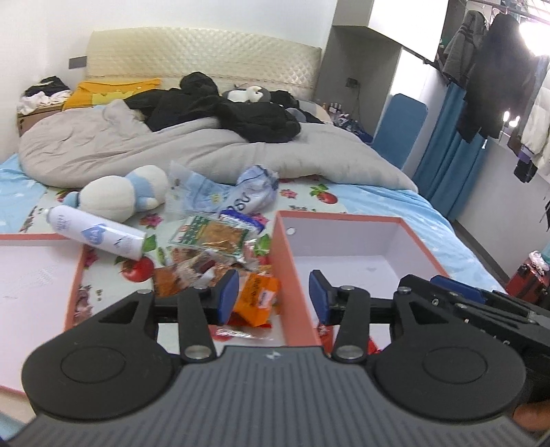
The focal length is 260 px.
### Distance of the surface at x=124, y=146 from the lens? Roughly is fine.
26 inches

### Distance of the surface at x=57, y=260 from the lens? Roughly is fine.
15 inches

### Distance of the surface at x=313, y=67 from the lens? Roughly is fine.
71 inches

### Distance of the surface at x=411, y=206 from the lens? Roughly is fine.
34 inches

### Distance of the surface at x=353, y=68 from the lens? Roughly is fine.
74 inches

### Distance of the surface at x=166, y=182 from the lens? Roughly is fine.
22 inches

